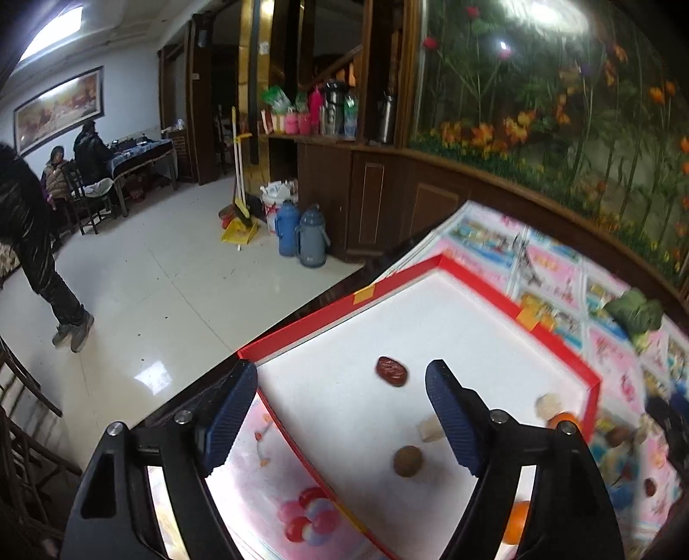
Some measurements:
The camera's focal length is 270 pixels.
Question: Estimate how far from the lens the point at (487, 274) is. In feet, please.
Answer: 1 foot

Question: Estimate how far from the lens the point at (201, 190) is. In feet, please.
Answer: 9 feet

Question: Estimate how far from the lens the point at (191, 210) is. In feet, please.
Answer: 7 feet

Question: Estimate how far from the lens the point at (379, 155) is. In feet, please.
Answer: 4 feet

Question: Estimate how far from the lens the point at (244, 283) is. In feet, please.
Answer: 5 feet

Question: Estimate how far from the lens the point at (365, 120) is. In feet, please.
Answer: 4 feet

